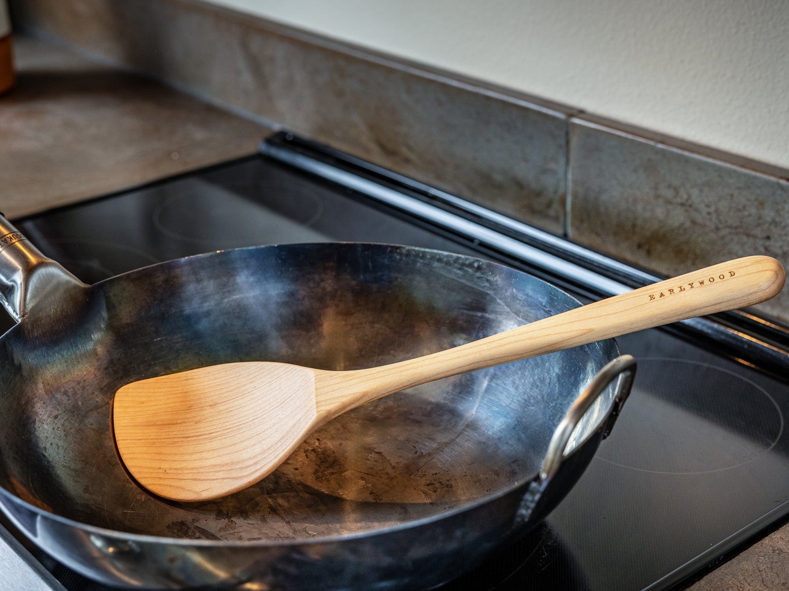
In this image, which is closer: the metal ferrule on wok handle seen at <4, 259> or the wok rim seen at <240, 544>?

The wok rim.

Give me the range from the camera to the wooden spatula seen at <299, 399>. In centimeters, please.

79.0 cm.

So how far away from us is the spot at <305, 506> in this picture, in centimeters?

80.0 cm.

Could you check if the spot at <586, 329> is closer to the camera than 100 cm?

Yes.

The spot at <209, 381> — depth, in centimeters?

82.8 cm.

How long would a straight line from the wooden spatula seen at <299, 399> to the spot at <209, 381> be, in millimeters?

67 mm.

